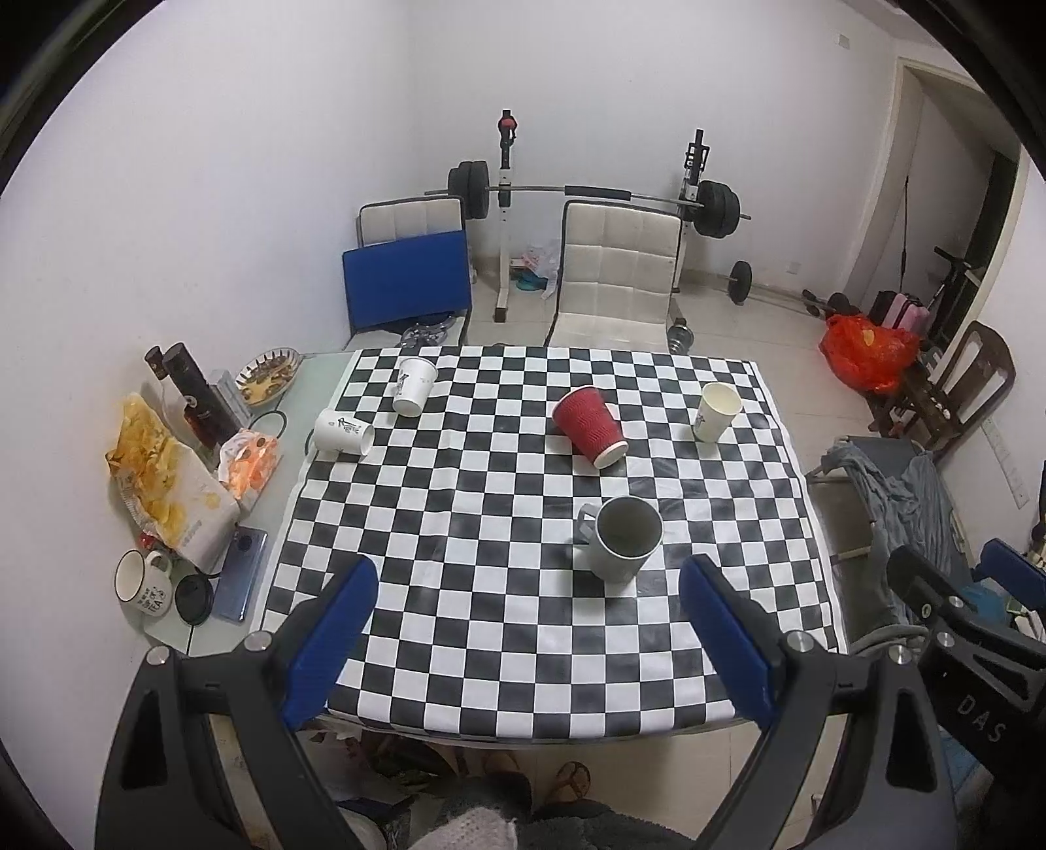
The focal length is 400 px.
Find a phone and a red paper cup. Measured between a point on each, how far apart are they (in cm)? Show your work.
Phone: pixel (241, 561), depth ≈ 50.0 cm
Red paper cup: pixel (582, 414), depth ≈ 59.9 cm
Gap in the image plane ≈ 58.4 cm
Depth gap = 59.9 − 50.0 = 9.9 cm
Straight-line distance = √(gap in the image plane² + depth gap²) = √(58.4² + 9.9²) = 59.2 cm
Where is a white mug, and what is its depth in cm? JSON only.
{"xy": [622, 529], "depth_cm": 50.0}
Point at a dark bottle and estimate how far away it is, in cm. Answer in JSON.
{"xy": [201, 399], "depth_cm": 51.3}
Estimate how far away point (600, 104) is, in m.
1.538
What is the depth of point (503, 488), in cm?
60.2
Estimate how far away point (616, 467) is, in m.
0.625
